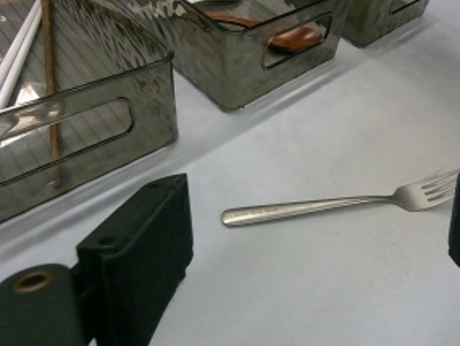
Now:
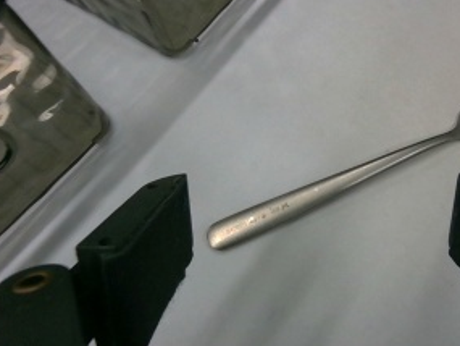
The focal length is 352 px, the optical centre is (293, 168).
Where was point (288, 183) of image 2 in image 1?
[279, 200]
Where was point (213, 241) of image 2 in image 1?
[225, 220]
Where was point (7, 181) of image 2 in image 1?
[117, 147]
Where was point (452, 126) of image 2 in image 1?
[391, 194]
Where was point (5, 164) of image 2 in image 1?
[123, 135]
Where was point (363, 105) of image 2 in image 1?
[338, 169]
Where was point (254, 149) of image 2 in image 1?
[263, 175]
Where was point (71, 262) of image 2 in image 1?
hidden
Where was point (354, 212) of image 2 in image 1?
[317, 227]
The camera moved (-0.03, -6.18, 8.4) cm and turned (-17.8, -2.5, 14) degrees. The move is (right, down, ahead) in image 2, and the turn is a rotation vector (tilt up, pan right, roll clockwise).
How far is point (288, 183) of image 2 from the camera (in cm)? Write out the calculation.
Same point in image 1: (279, 200)
Lens distortion: small
With the camera's turn undone = (279, 200) rotated by (17.8, 2.5, -14) degrees = (289, 91)
Disparity in y = 91 - 183 = -92 px
Pixels from centre = 91 - 168 = -77 px
Depth = (focal length * move down - pixels from centre * move ahead) / disparity = (352 * (-6.18) - (-77) * 8.4) / (-92) = (-2175.36 - (-646.8)) / (-92) = -1528.56 / (-92) = 16.6 cm
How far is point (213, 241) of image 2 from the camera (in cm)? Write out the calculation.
Same point in image 1: (225, 220)
Lens distortion: small
With the camera's turn undone = (225, 220) rotated by (17.8, 2.5, -14) degrees = (242, 124)
Disparity in y = 124 - 241 = -117 px
Pixels from centre = 124 - 168 = -44 px
Depth = (focal length * move down - pixels from centre * move ahead) / disparity = (352 * (-6.18) - (-44) * 8.4) / (-117) = (-2175.36 - (-369.6)) / (-117) = -1805.76 / (-117) = 15.4 cm
